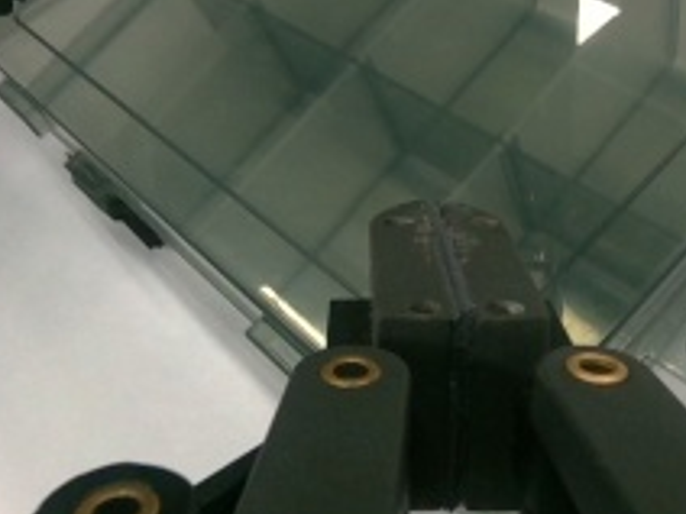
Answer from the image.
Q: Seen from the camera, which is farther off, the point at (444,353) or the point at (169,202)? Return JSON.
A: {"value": "point at (169,202)"}
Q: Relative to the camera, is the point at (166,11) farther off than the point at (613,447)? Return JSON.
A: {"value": true}
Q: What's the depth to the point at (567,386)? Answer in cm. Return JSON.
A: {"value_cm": 7.0}
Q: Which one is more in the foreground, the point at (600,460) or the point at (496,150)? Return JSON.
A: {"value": "point at (600,460)"}
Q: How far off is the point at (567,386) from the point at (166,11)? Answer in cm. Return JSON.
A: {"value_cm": 21.7}
